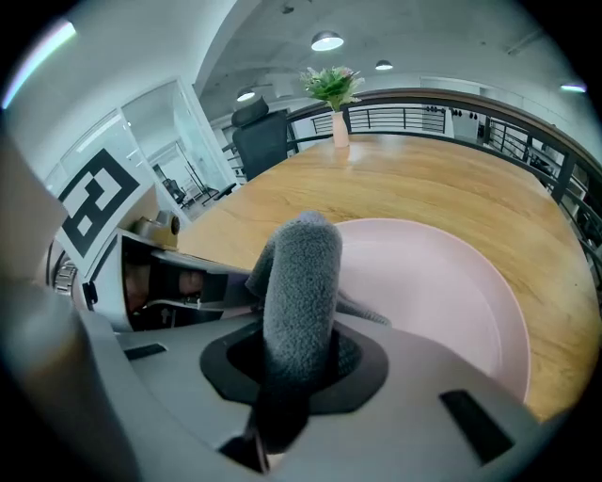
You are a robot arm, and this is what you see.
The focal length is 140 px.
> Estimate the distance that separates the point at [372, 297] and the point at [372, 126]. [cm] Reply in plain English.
The point at [372, 297] and the point at [372, 126] are 568.0 cm apart.
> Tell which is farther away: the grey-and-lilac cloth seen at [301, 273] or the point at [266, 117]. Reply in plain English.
When the grey-and-lilac cloth seen at [301, 273] and the point at [266, 117] are compared by camera distance, the farther is the point at [266, 117].
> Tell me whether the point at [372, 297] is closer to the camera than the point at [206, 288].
no
